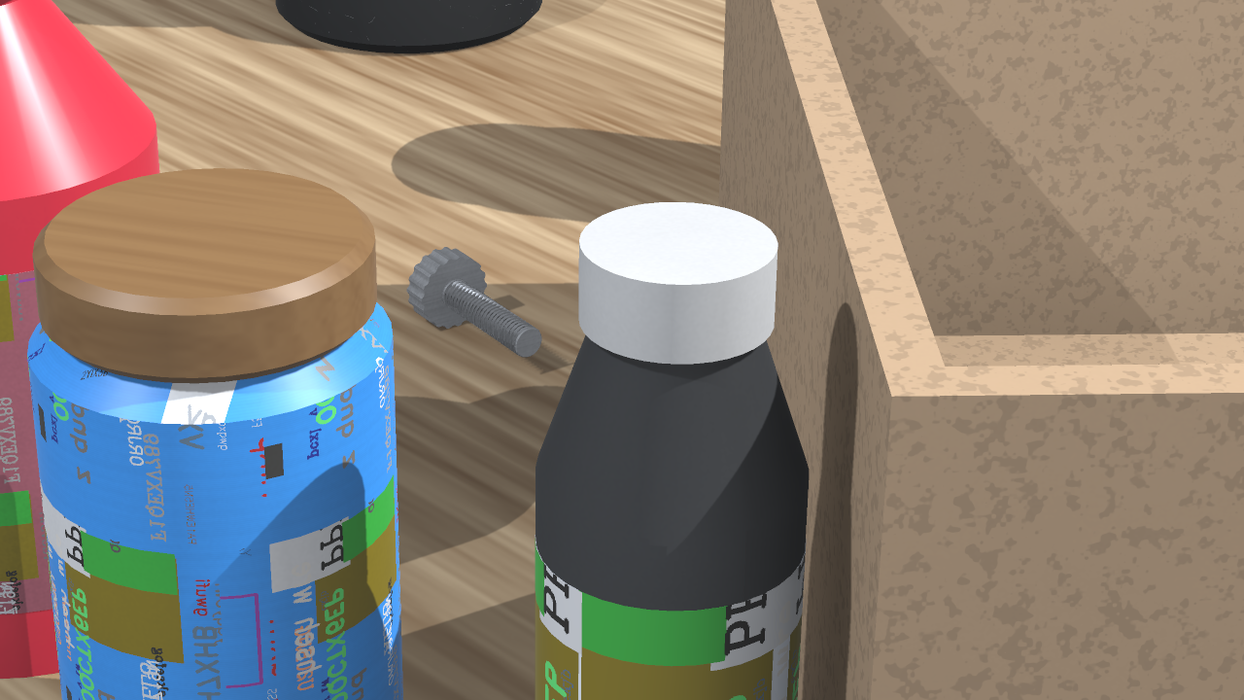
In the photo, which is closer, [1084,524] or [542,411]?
[1084,524]

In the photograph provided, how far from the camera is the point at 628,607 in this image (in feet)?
1.292

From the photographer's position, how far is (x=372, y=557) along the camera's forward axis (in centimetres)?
43.8

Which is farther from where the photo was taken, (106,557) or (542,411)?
(542,411)

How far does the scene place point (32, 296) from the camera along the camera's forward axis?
0.474m

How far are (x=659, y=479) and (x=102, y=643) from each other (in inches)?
4.26

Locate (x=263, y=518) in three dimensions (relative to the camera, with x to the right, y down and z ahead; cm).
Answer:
(-5.8, 2.7, 41.8)

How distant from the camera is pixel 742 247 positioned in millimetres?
387

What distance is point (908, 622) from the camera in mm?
381

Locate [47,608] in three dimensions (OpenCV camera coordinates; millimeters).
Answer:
(-112, 50, 503)

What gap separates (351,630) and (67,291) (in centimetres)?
7.7

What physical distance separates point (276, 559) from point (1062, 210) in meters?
0.272

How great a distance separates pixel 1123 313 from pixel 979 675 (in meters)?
0.273

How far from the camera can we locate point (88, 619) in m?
0.433

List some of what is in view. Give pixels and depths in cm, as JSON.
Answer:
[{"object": "bottle", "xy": [672, 472], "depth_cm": 38.6}]

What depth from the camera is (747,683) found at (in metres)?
0.403

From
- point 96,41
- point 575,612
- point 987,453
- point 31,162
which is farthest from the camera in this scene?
point 96,41

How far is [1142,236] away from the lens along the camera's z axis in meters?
0.633
